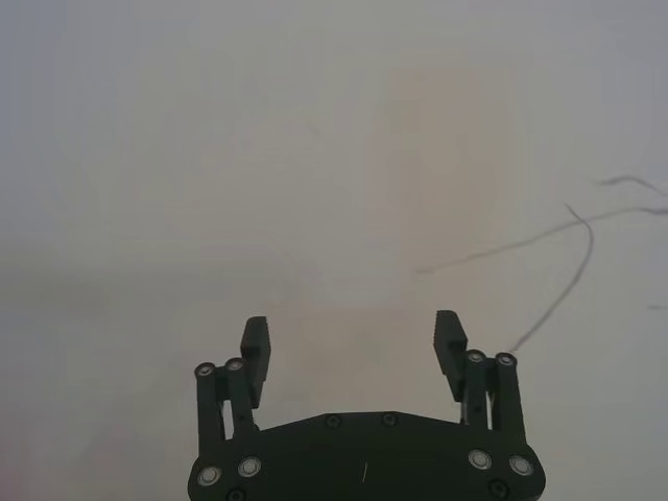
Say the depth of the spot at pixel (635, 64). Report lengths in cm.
17.7 centimetres

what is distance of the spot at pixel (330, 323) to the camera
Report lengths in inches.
8.6 inches

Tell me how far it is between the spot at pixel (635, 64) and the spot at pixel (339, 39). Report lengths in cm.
12.9 centimetres

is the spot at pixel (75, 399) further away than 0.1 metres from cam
yep

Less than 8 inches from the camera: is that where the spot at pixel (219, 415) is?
yep

